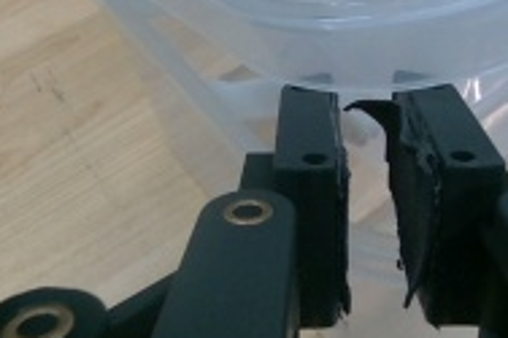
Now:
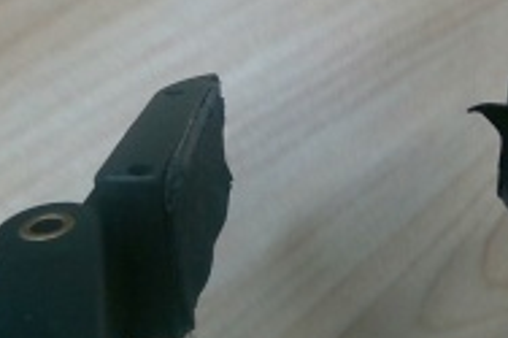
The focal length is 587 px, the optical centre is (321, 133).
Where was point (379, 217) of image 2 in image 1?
out of view
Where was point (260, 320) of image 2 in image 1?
out of view
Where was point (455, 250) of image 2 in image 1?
out of view
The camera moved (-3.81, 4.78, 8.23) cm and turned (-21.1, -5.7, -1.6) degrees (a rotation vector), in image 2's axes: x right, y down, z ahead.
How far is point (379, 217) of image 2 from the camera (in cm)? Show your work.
In image 1: out of view, so can't triangulate
Estimated depth: about 12.4 cm
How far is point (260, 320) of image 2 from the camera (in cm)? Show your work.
In image 1: out of view, so can't triangulate
Estimated depth: about 12.0 cm
